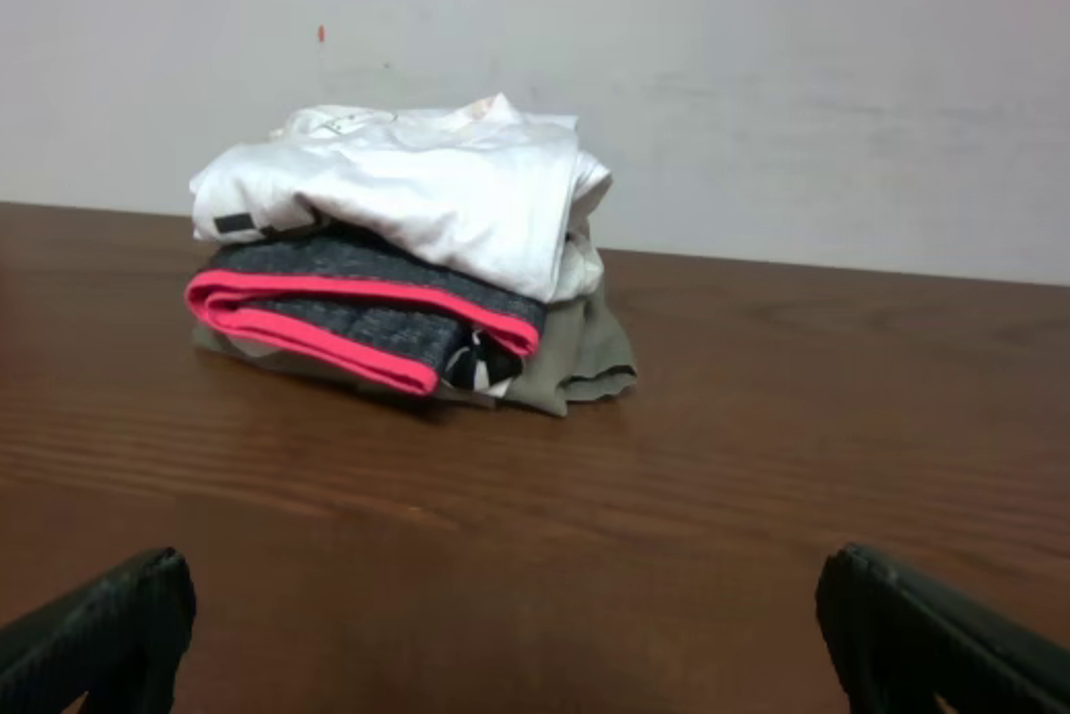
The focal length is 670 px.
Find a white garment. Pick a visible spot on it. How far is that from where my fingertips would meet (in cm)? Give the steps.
Where the fingertips would meet: at (503, 580), depth ≈ 9.5 cm
White garment: at (460, 180), depth ≈ 34.3 cm
Forward = object depth − fingertip depth = 34.3 − 9.5 = 24.8 cm
Right of the fingertips ≈ -2.4 cm
Down from the fingertips ≈ -11.7 cm
Straight-line distance = √(forward² + right² + down²) = √(24.8² + (-2.4)² + (-11.7)²) = 27.5 cm
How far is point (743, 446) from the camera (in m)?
0.384
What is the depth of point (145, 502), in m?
0.324
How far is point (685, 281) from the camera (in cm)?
56.7
